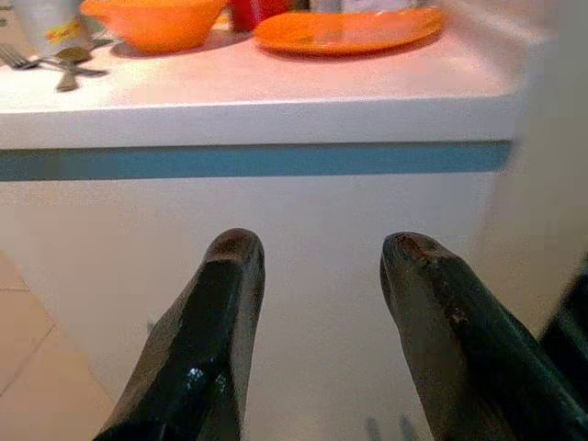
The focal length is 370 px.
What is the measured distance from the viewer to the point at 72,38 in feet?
1.614

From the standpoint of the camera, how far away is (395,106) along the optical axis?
0.870ft

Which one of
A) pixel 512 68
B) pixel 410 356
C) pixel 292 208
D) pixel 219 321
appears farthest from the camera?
pixel 292 208

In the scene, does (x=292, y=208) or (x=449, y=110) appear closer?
(x=449, y=110)

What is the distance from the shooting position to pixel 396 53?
14.35 inches

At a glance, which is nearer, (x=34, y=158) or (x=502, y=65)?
(x=502, y=65)

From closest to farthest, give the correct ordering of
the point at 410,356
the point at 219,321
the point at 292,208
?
the point at 219,321
the point at 410,356
the point at 292,208

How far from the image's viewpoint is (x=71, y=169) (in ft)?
1.173

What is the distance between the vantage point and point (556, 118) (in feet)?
0.868

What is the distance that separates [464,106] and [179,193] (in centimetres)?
25.3

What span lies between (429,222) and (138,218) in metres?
0.286

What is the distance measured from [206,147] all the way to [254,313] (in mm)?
254

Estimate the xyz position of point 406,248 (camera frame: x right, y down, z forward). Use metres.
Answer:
(0.026, 0.008, 0.087)

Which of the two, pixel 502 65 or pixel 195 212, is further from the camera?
pixel 195 212

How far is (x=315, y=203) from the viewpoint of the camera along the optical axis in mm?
339

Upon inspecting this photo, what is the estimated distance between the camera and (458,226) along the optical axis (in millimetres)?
332

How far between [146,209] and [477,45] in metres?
0.342

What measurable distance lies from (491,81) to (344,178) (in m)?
0.130

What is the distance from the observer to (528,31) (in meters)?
0.242

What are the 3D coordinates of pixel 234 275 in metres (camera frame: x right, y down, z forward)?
(-0.012, 0.012, 0.073)

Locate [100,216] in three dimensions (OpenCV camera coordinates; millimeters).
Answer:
(-202, 2, 391)

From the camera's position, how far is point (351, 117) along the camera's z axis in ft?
0.902

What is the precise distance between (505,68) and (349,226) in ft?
0.571
